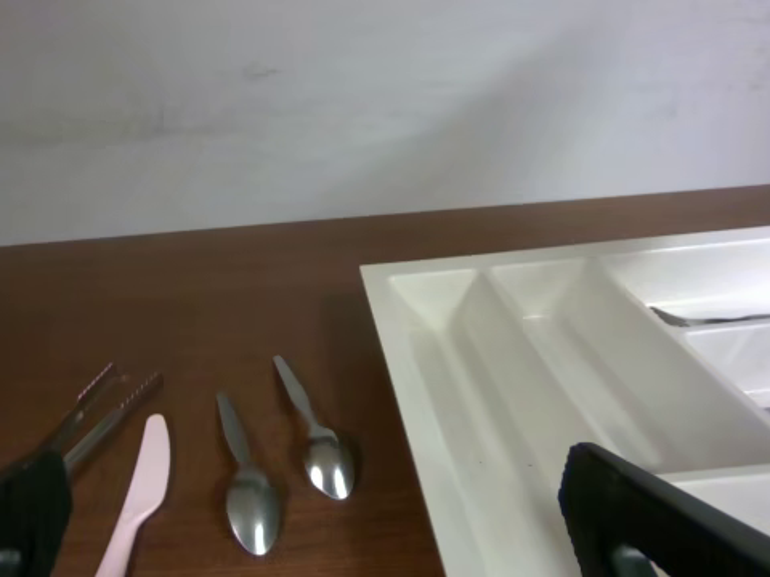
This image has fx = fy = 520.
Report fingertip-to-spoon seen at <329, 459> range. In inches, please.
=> ~8.3 inches
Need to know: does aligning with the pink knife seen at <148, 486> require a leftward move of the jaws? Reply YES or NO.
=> YES
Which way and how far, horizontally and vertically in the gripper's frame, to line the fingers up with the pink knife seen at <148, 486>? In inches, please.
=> left 3.9 inches, down 6.5 inches
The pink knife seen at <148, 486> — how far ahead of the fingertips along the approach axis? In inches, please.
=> ~5.9 inches
